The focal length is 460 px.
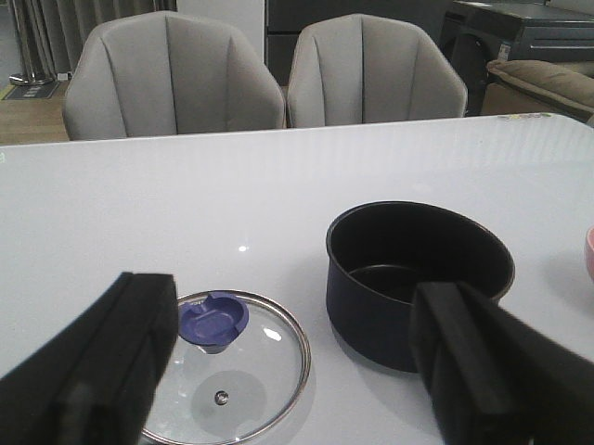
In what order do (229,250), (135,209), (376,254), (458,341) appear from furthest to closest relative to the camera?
1. (135,209)
2. (229,250)
3. (376,254)
4. (458,341)

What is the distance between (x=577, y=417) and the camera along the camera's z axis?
64 mm

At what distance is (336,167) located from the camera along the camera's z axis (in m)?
0.790

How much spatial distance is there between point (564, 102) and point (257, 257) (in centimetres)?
143.2

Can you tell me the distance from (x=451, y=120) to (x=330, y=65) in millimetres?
349

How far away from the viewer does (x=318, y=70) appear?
1157 millimetres

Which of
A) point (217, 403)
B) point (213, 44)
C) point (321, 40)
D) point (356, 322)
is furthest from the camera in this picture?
point (321, 40)

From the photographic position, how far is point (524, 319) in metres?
0.480

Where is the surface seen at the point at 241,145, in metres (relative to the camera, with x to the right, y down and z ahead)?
(-0.104, -0.110, 0.854)

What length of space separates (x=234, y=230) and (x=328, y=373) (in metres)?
0.251

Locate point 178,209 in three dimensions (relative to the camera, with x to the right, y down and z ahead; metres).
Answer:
(-0.168, 0.007, 0.649)

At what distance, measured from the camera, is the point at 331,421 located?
37.4 cm

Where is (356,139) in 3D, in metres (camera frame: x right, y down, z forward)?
(0.117, -0.127, 0.898)

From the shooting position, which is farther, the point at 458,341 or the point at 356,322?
the point at 356,322

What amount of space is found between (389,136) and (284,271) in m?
0.484

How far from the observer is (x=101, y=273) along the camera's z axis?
0.521 m

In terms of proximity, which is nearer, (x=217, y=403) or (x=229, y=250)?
(x=217, y=403)

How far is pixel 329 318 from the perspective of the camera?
471 mm

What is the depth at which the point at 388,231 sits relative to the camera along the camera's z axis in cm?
51.8

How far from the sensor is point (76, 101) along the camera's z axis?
94.2cm

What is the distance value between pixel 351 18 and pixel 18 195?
2.991 ft

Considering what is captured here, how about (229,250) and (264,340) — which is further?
(229,250)

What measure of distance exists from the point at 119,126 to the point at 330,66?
21.11 inches
